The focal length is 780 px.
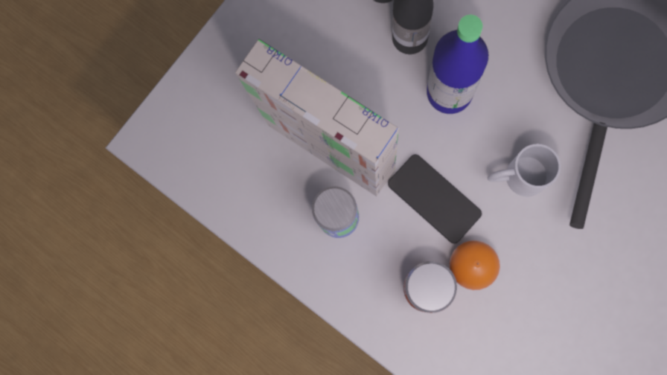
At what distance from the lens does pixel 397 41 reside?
4.103 ft

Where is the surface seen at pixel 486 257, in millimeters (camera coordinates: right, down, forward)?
(227, 103, 1162)

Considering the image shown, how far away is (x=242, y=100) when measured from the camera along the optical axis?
129.1 cm

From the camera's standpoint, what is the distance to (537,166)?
1.241 meters

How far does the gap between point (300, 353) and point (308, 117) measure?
3.515 feet

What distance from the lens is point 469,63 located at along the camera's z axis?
1.052 m

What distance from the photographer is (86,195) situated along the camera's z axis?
2016mm

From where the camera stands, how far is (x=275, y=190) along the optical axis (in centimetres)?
126.5

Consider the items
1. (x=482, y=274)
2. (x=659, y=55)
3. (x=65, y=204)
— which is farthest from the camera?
(x=65, y=204)

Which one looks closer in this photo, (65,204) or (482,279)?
(482,279)

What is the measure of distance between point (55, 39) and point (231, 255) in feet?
2.477

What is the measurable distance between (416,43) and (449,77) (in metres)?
0.172

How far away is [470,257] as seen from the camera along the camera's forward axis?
45.77 inches

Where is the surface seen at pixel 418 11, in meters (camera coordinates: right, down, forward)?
(0.123, -0.253, 1.125)

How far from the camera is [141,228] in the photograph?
1.994 metres

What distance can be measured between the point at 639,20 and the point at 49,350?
1.552 m

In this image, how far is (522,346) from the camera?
1.205m

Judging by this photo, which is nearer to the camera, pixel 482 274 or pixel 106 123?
pixel 482 274

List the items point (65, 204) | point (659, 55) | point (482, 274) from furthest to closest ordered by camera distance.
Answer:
1. point (65, 204)
2. point (659, 55)
3. point (482, 274)

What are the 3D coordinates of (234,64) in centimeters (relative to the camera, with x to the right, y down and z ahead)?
(-16.4, -20.5, 130.2)

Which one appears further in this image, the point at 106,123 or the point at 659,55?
the point at 106,123

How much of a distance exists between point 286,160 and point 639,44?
1.971 feet

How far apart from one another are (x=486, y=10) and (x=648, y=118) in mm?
309
